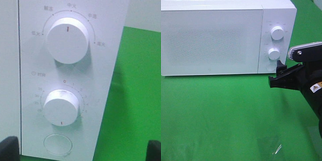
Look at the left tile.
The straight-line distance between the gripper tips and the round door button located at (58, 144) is 15 centimeters.
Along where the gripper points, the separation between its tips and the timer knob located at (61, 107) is 10 centimeters.
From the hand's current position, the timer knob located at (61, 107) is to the left.
